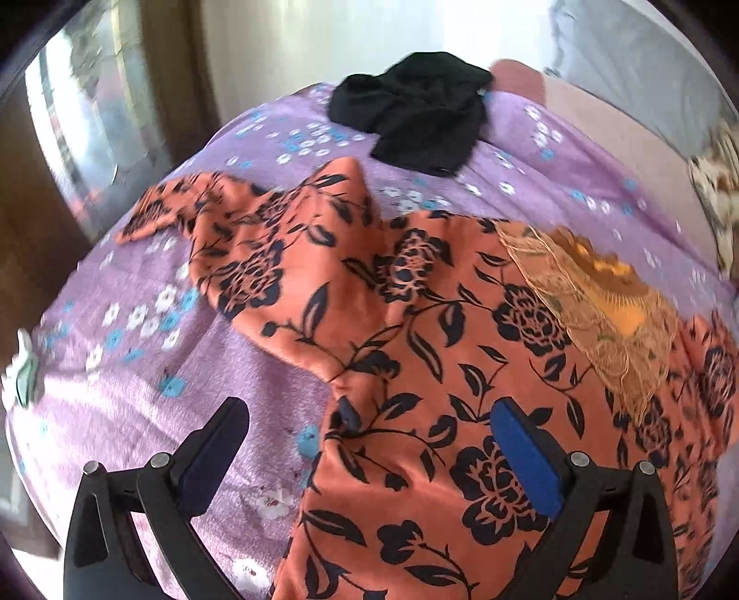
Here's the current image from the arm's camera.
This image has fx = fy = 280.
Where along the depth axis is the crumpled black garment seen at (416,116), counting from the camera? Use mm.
314 mm
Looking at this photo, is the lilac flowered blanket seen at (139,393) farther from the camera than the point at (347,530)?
yes
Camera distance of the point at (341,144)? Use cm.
35.9 cm
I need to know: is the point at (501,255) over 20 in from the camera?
no
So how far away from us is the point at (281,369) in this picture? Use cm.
16.8 cm
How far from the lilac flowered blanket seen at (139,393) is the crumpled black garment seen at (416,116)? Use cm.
43.7 cm
